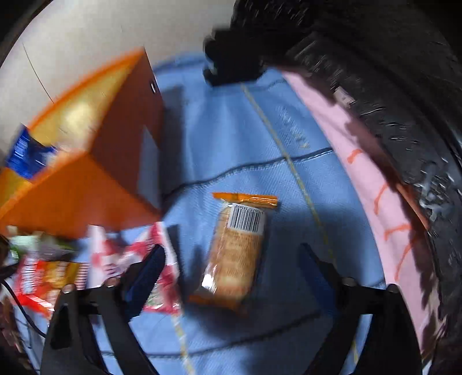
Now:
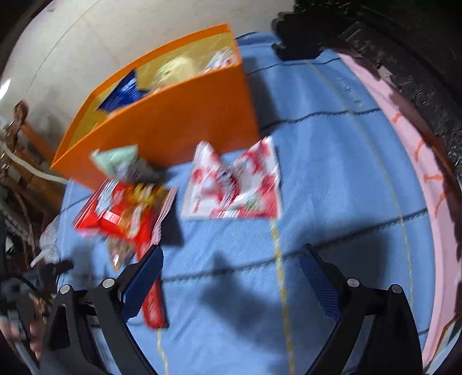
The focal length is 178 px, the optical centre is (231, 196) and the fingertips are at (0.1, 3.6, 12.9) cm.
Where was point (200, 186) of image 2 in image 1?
[100, 269]
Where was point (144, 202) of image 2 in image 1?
[59, 285]
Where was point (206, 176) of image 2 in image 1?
[103, 261]
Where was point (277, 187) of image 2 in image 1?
[177, 280]
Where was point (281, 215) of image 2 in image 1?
[183, 312]
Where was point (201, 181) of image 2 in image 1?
[101, 265]
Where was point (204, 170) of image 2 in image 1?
[100, 255]
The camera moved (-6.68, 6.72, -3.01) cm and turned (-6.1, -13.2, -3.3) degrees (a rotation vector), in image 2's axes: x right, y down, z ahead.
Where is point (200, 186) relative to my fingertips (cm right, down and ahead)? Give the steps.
Same point in image 1: (100, 269)
Lens distortion: too large to triangulate
Estimated depth ≈ 19.4 cm
Right of the camera = (x − centre x) × depth ÷ focal length = (200 − 231) × 19.4 ÷ 178 = -3.4 cm
Down from the camera = (y − centre y) × depth ÷ focal length = (186 − 196) × 19.4 ÷ 178 = -1.1 cm
From the fingertips = (right, down, depth) − fingertips = (-3.4, -1.1, 19.4) − (0.1, 3.6, 12.9) = (-3.5, -4.7, 6.5) cm
If I closed now, would that point be between the fingertips? no
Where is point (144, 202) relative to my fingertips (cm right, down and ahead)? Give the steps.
Same point in image 1: (59, 285)
Lens distortion: too large to triangulate
Estimated depth ≈ 18.4 cm
Right of the camera ≈ -9.9 cm
Down from the camera ≈ 0.8 cm
From the fingertips = (right, down, depth) − fingertips = (-9.9, 0.8, 18.4) − (0.1, 3.6, 12.9) = (-10.0, -2.8, 5.5) cm
If I closed now, would that point be between the fingertips? no
